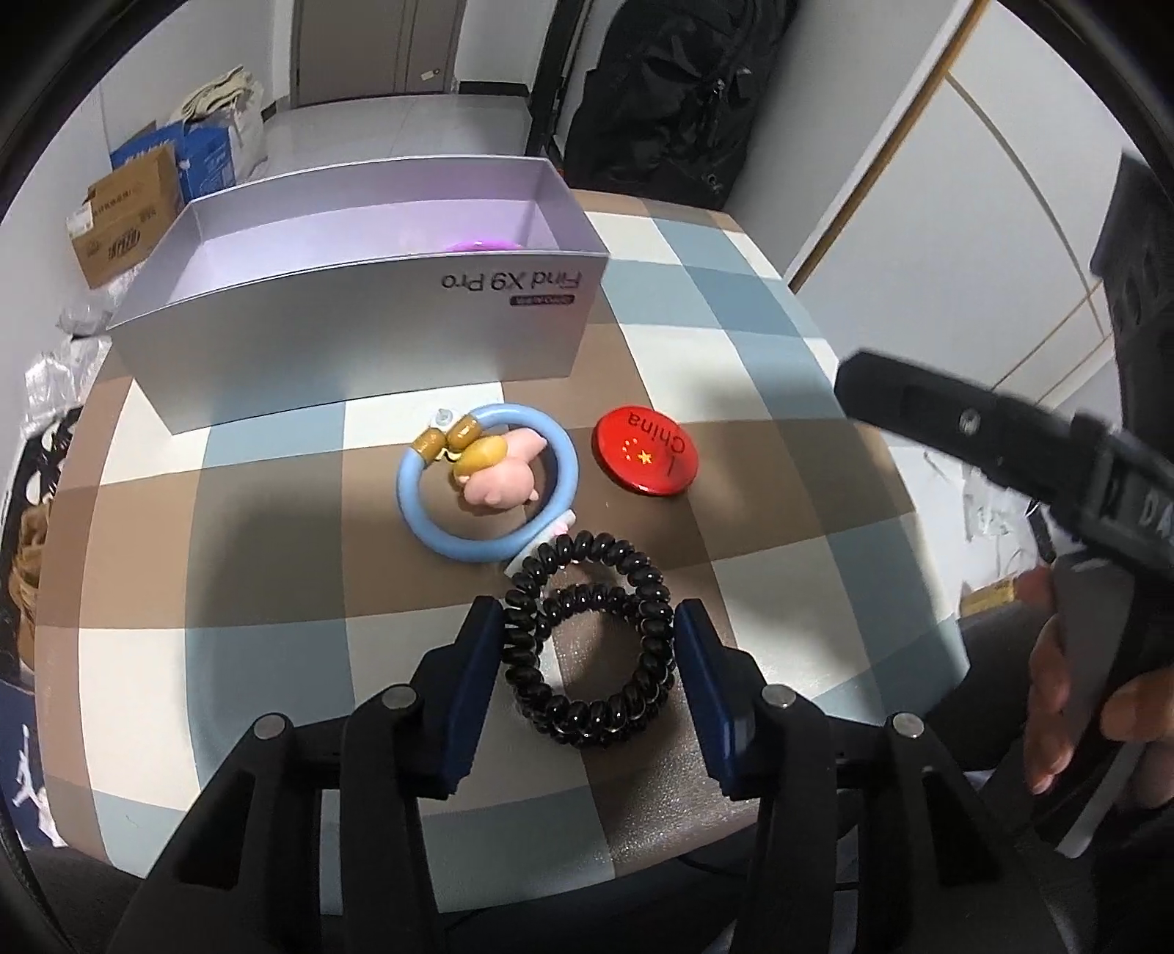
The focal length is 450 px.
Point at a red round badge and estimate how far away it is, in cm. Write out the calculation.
Position in the image: (642, 445)
Opposite edges: (603, 417), (688, 485)
Size in the image = sqrt((688 - 603)^2 + (485 - 417)^2) = 109 px
Physical size ≈ 4.2 cm
Depth = focal length * physical size / size in the image = 450 * 4.2 / 109 = 17.3 cm
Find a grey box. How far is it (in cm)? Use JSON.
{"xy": [315, 286], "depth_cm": 10.7}
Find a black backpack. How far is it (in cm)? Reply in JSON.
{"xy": [637, 137], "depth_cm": 37.1}
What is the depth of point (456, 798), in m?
0.10
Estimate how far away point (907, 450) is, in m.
0.90
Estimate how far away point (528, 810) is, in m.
0.11
